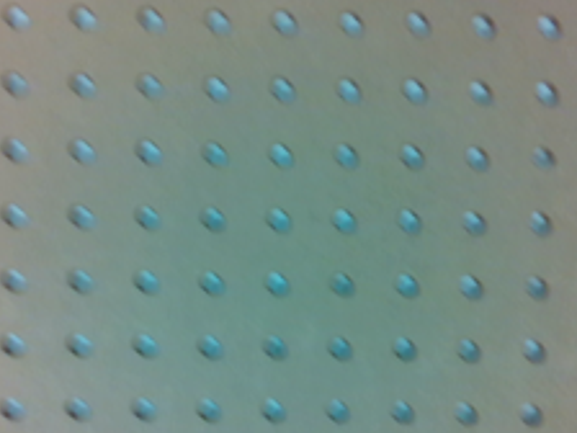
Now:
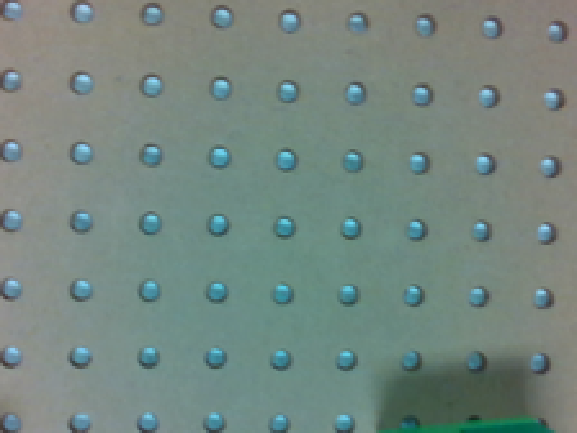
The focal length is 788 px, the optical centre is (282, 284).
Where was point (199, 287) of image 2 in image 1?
[388, 406]
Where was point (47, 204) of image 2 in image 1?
[248, 329]
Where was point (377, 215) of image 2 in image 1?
[561, 338]
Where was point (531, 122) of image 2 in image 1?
out of view
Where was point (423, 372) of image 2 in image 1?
out of view
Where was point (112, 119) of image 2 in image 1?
[309, 250]
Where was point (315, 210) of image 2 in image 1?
[501, 333]
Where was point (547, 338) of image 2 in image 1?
out of view
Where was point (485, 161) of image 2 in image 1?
out of view
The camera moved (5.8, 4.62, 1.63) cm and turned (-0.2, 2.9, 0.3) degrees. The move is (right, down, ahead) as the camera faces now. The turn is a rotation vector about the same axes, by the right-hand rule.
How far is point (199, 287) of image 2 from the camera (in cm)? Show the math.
Match in image 1: (388, 406)
Lens distortion: small
Corrected for the turn = (388, 406) rotated by (0.2, -2.9, -0.3) degrees = (348, 402)
Parallax in x = 348 - 199 = 149 px
Pixels from centre = 348 - 282 = 66 px
Depth = (focal length · move right - pixels from centre · move ahead) / parallax = (788 · 5.8 - 66 · 1.63) / 149 = (4570.4 - 107.58) / 149 = 4462.82 / 149 = 30.0 cm
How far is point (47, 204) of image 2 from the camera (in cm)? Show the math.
Match in image 1: (248, 329)
Lens distortion: small
Corrected for the turn = (248, 329) rotated by (0.2, -2.9, -0.3) degrees = (208, 327)
Parallax in x = 208 - 47 = 161 px
Pixels from centre = 208 - 282 = -74 px
Depth = (focal length · move right - pixels from centre · move ahead) / parallax = (788 · 5.8 - (-74) · 1.63) / 161 = (4570.4 - (-120.62)) / 161 = 4691.02 / 161 = 29.1 cm
